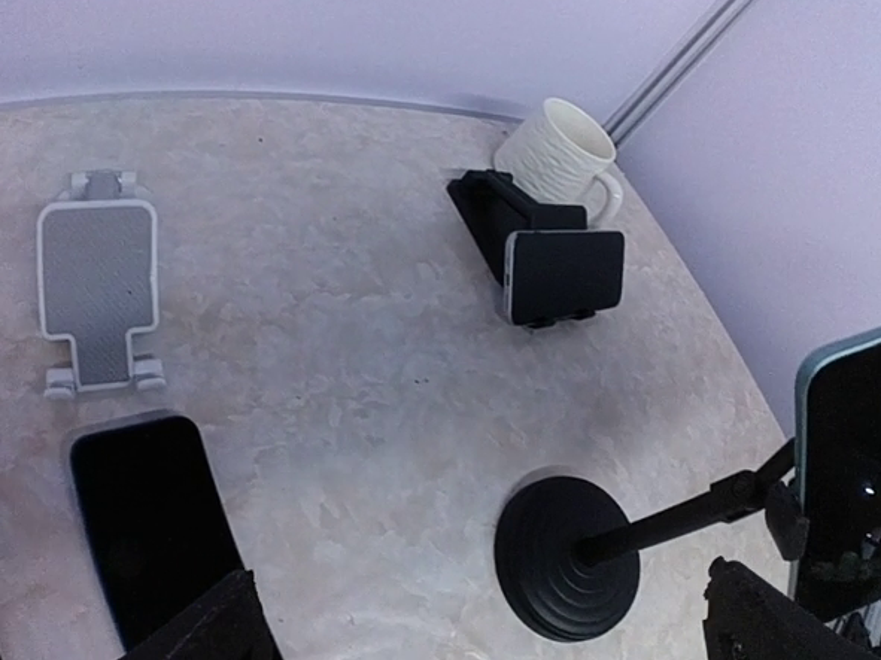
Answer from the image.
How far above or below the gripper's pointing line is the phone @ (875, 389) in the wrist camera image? Shift 1.1 cm up to line up.
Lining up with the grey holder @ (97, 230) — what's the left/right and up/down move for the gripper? Approximately 18.9 cm left and 4.5 cm up.
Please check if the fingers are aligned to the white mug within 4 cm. No.
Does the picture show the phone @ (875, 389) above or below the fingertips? In the picture, the phone @ (875, 389) is above the fingertips.
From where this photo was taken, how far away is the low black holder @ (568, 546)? About 31.6 cm from the camera.
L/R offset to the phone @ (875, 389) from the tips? Probably 13.1 cm right.
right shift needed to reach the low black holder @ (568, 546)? Yes.
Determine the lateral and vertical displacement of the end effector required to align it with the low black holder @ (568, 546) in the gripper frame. Shift 5.7 cm right and 16.8 cm down.
